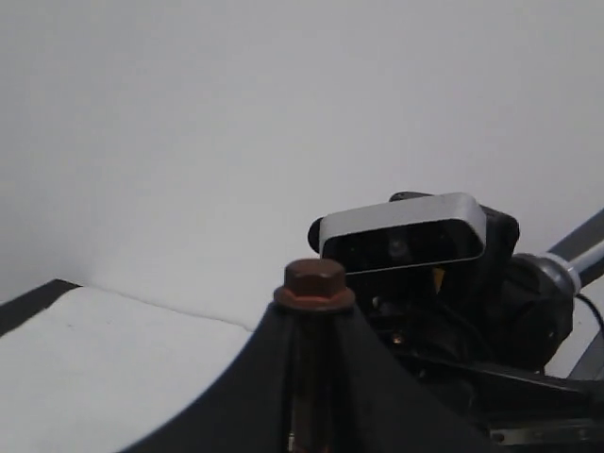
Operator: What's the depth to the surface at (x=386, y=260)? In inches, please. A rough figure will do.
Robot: About 8 in.
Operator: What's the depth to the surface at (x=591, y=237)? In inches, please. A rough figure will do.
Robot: About 15 in.
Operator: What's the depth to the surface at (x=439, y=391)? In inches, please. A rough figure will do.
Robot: About 7 in.
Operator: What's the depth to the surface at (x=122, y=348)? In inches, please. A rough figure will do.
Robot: About 27 in.
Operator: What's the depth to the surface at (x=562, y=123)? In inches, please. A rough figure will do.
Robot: About 24 in.
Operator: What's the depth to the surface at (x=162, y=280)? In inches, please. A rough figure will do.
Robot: About 31 in.
